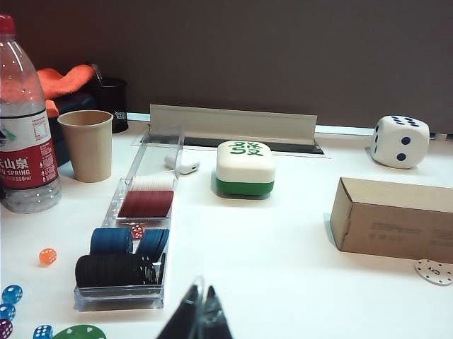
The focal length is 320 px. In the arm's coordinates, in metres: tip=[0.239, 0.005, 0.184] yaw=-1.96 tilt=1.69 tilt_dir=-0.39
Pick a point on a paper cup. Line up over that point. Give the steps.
Paper cup: at (87, 128)
Spot straight below the gripper: below the image
Offset right in the image ≈ -0.192 m
Offset up in the image ≈ 0.356 m
Image right, in the arm's axes = (cos(yaw), sin(yaw)) = (cos(-1.96), sin(-1.96)) = (-0.379, -0.925)
Image up, in the arm's axes = (-sin(yaw), cos(yaw)) = (0.925, -0.379)
Move = offset right × image right + offset up × image up = -0.192 × (-0.379, -0.925) + 0.356 × (0.925, -0.379) = (0.402, 0.043) m
New position = tip + move = (0.239, 0.005) + (0.402, 0.043) = (0.641, 0.048) m
Length of the move = √(0.402² + 0.043²) = 0.404 m
Lined up already (within 0.02 m)? 0.404 ≥ 0.02, so no
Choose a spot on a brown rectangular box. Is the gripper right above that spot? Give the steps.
Brown rectangular box: at (379, 218)
Spot straight below the gripper: below the image
Offset right in the image ≈ 0.173 m
Offset up in the image ≈ 0.240 m
Image right, in the arm's axes = (cos(yaw), sin(yaw)) = (cos(-1.96), sin(-1.96)) = (-0.379, -0.925)
Image up, in the arm's axes = (-sin(yaw), cos(yaw)) = (0.925, -0.379)
Move = offset right × image right + offset up × image up = 0.173 × (-0.379, -0.925) + 0.240 × (0.925, -0.379) = (0.156, -0.251) m
New position = tip + move = (0.239, 0.005) + (0.156, -0.251) = (0.395, -0.246) m
Length of the move = √(0.156² + (-0.251)²) = 0.296 m
Lined up (within 0.02 m)? 0.296 ≥ 0.02, so no
